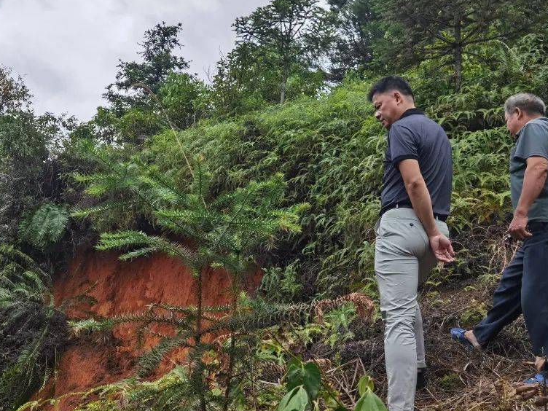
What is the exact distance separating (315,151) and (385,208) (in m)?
3.75

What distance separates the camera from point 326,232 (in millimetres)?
6110

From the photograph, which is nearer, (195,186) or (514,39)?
(195,186)

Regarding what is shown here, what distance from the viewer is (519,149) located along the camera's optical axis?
139 inches

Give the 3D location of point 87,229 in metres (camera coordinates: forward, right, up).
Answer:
(8.96, -3.27, -0.43)

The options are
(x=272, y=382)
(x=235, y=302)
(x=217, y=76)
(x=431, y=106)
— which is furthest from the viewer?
(x=217, y=76)

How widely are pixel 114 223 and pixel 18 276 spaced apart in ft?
5.80

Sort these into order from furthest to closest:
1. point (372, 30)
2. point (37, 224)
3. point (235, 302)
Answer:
point (372, 30)
point (37, 224)
point (235, 302)

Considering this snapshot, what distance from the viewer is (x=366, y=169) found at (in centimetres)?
615

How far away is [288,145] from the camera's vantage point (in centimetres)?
733

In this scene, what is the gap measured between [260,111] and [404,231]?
680 centimetres

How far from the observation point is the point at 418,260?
3402 millimetres

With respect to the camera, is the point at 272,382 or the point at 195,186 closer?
the point at 195,186

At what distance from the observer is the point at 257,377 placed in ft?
10.9

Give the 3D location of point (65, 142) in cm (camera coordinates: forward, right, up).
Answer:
(994, -408, 124)

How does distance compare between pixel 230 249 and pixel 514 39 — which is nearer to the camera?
pixel 230 249

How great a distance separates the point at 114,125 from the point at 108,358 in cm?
725

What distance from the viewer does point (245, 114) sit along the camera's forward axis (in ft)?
30.7

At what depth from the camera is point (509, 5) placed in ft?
22.3

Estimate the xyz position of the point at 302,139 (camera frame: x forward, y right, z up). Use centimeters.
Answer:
(731, 39, 93)

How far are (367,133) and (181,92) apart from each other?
248 inches

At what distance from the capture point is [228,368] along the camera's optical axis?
260cm

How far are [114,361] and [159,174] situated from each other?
4.96 metres
